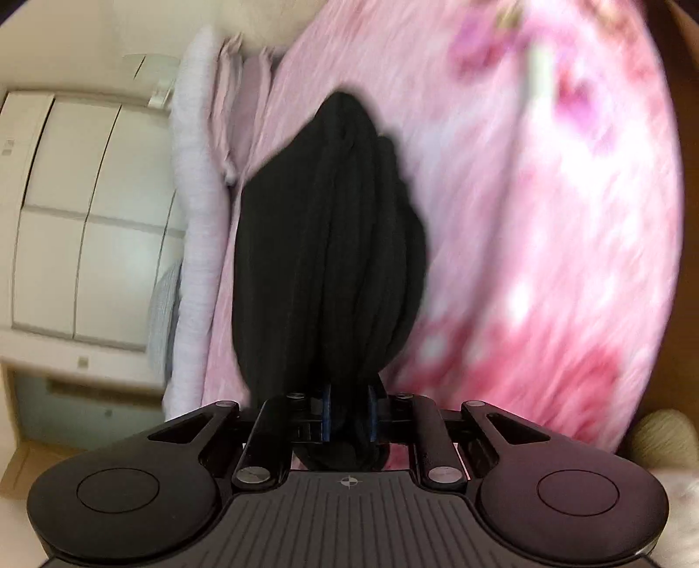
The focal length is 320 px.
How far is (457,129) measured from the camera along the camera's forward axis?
0.594 ft

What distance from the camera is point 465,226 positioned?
17.3cm

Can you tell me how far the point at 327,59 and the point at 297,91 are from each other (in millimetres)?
135

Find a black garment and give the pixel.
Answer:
(328, 245)

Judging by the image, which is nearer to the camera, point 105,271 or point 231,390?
point 231,390

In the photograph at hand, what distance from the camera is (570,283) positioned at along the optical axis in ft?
0.408

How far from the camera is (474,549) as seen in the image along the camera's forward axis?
36mm

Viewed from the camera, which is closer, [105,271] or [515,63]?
[515,63]

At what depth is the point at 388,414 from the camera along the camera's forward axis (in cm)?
9.4

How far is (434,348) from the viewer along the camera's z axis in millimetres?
182

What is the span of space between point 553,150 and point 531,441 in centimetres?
13.8

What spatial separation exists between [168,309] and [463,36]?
1032 mm

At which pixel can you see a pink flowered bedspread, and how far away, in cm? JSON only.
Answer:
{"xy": [546, 219], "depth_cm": 13.0}

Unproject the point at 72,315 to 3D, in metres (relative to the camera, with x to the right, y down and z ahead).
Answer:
(-2.009, 0.108, 1.743)

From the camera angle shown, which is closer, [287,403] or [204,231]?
[287,403]

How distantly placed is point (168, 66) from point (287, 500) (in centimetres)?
200.3

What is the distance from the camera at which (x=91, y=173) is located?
1607mm

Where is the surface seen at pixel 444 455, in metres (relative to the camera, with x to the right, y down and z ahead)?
(0.021, 0.033, 0.062)

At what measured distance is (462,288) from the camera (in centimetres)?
17.0
